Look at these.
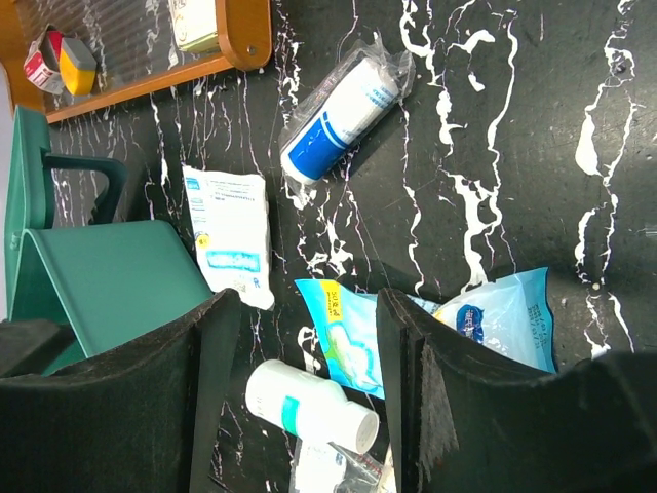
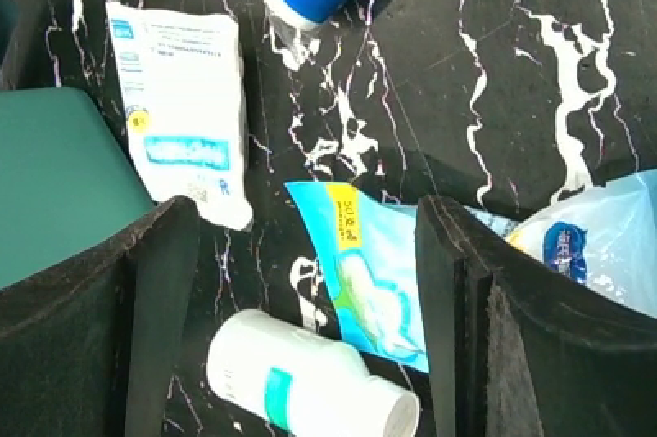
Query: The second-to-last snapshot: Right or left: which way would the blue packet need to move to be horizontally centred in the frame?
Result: left
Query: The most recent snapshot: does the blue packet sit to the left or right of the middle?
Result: right
